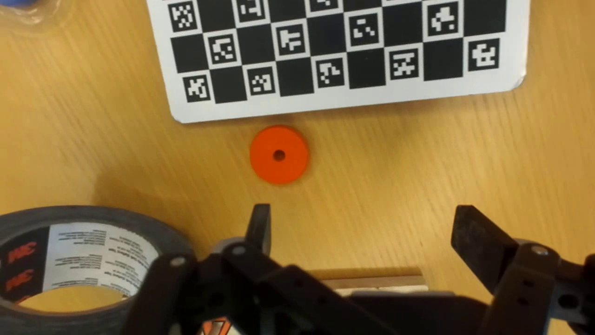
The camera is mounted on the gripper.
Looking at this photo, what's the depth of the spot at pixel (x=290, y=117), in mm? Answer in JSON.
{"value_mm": 213}
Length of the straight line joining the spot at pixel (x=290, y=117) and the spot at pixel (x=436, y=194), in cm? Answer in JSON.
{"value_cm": 10.6}
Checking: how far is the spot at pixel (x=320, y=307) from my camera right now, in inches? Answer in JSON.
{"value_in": 3.2}
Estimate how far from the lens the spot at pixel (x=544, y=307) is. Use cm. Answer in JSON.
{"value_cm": 8.2}
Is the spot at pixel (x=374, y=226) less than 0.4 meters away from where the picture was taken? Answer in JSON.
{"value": true}
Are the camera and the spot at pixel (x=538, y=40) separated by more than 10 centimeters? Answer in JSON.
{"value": true}
